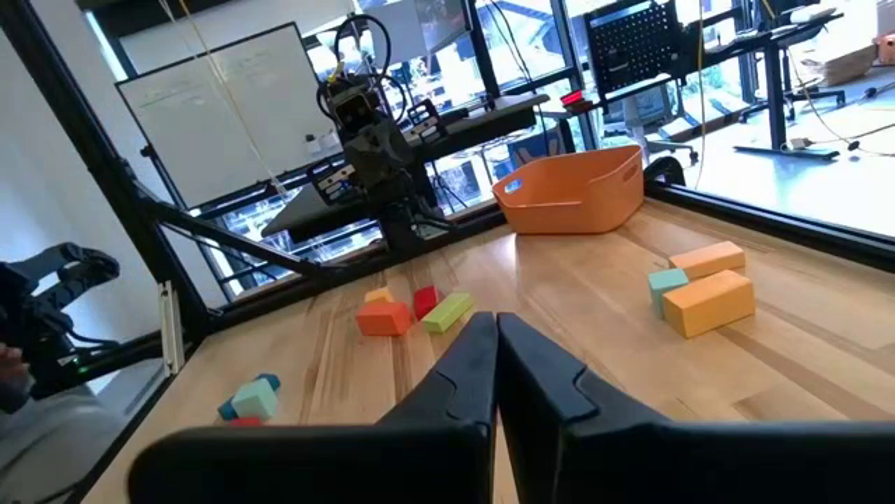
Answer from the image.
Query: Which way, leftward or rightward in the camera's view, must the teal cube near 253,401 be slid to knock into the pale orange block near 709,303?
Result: Rightward
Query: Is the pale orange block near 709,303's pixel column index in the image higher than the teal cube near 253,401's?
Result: Yes
